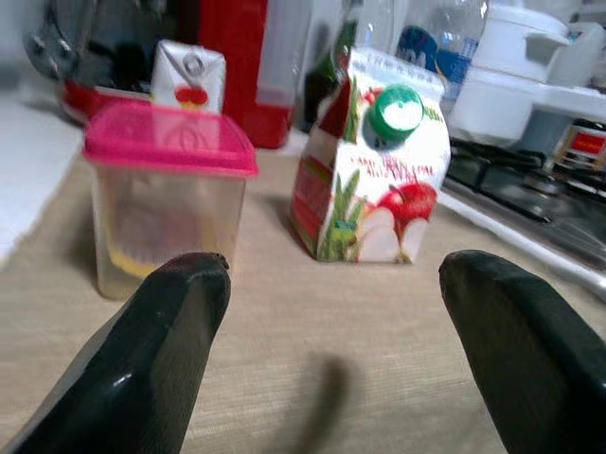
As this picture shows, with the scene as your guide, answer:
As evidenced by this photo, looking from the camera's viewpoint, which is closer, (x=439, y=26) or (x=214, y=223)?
(x=214, y=223)

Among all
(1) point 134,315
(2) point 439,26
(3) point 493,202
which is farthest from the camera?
(3) point 493,202

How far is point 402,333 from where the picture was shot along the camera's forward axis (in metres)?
0.17

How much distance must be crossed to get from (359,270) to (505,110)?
439mm

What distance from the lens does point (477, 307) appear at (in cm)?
8.5

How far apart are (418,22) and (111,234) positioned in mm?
272

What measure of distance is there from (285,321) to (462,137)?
480mm

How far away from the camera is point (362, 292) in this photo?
0.19 m

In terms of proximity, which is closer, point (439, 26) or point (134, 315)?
point (134, 315)

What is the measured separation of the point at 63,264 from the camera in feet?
0.52

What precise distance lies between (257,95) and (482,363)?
385 mm

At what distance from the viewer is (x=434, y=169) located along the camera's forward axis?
0.21 metres

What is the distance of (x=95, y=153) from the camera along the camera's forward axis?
0.13 m

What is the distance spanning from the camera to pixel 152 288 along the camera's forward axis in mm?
73

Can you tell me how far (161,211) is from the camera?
0.457 feet

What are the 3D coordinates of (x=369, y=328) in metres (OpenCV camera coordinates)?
(0.027, 0.044, 0.167)

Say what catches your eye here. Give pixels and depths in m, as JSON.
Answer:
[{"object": "pink-lidded tub", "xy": [168, 194], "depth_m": 0.137}]

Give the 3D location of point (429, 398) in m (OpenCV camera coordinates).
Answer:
(0.048, 0.067, 0.152)
